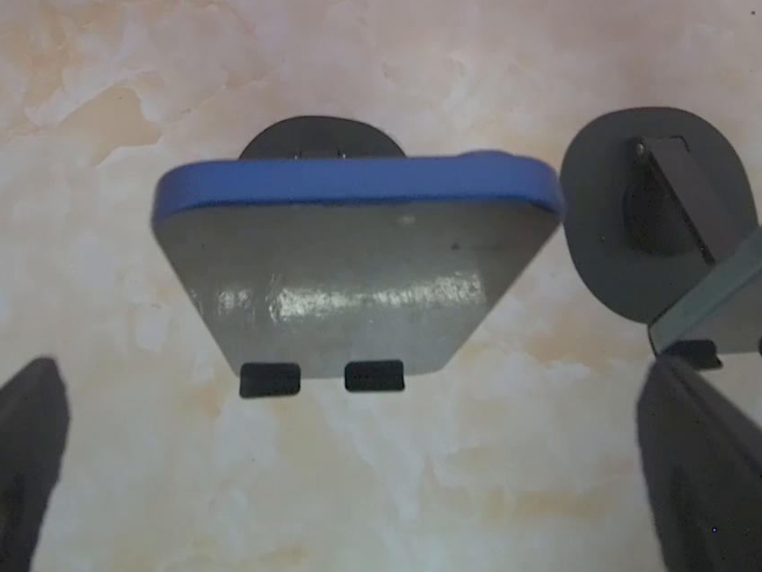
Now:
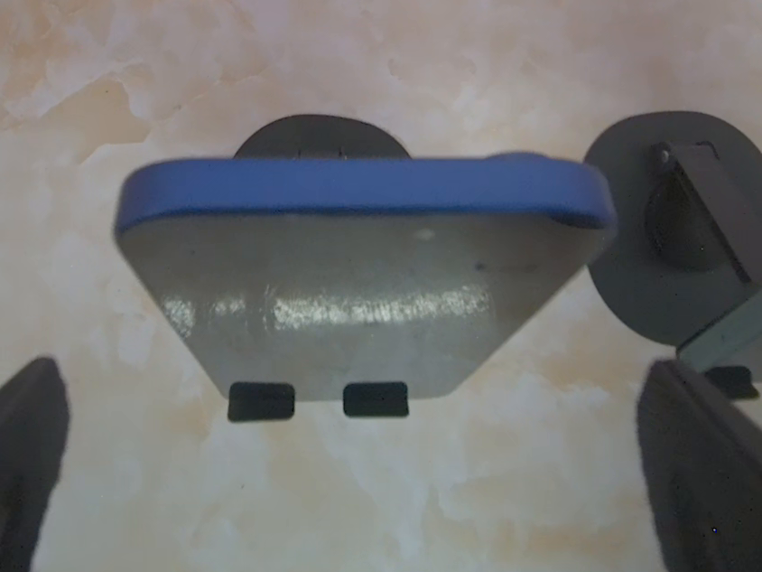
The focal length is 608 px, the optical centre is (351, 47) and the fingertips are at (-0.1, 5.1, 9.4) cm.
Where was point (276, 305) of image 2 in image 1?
[282, 292]
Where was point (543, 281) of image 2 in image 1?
[509, 259]
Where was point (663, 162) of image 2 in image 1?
[638, 154]
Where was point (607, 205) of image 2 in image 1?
[557, 193]
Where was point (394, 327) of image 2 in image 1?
[391, 310]
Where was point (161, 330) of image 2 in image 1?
[176, 316]
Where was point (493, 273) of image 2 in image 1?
[467, 252]
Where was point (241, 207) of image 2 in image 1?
[255, 201]
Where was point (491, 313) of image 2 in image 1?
[481, 297]
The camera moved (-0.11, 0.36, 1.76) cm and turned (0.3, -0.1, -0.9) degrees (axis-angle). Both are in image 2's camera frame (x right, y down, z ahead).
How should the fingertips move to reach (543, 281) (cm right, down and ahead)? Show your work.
In image 1: (509, 259)
Lens distortion: small
Without the rotation = (509, 259) rotated by (-0.3, 0.1, 0.9) degrees = (507, 265)
Shift in x = 507 - 543 = -36 px
Pixels from centre = 507 - 351 = 156 px
Depth = (focal length * move right - pixels from centre * move ahead) / shift = (608 * (-0.11) - 156 * 1.76) / (-36) = (-66.88 - 274.56) / (-36) = -341.44 / (-36) = 9.5 cm
Right of the camera: about 3.0 cm
Down from the camera: about 3.4 cm
Offset = (right, down, depth) - fingertips = (3.0, 3.4, 9.5) - (-0.1, 5.1, 9.4) = (3.1, -1.7, 0.1) cm
Between the fingers? maybe
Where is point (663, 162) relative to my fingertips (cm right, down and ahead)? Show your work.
In image 1: (638, 154)
Lens distortion: small
Without the rotation = (638, 154) rotated by (-0.3, 0.1, 0.9) degrees = (638, 162)
Shift in x = 638 - 663 = -25 px
Pixels from centre = 638 - 351 = 287 px
Depth = (focal length * move right - pixels from centre * move ahead) / shift = (608 * (-0.11) - 287 * 1.76) / (-25) = (-66.88 - 505.12) / (-25) = -572 / (-25) = 22.9 cm
Right of the camera: about 11.8 cm
Down from the camera: about 4.1 cm
Offset = (right, down, depth) - fingertips = (11.8, 4.1, 22.9) - (-0.1, 5.1, 9.4) = (11.9, -1.0, 13.5) cm
Between the fingers? no
